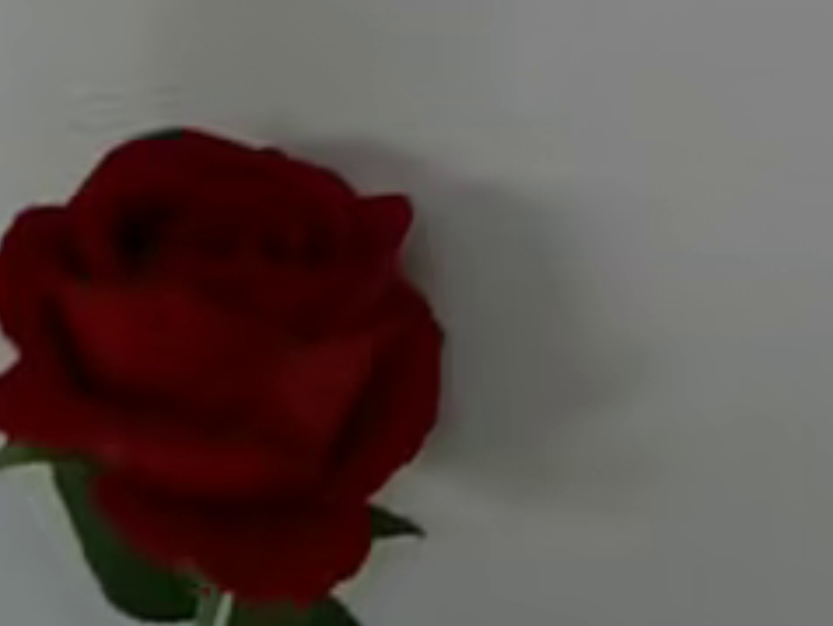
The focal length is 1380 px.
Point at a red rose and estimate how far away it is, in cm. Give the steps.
Pixel: (239, 368)
Endpoints: (137, 546), (282, 156)
Size in pixels = √((282 − 137)² + (546 − 156)²) = 416 px
Real size ≈ 7.6 cm
Distance from the camera = focal length × real size ÷ size in pixels = 1380 × 7.6 ÷ 416 = 25.2 cm
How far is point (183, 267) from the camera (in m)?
0.24
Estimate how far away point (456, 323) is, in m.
0.28
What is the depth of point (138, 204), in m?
0.25
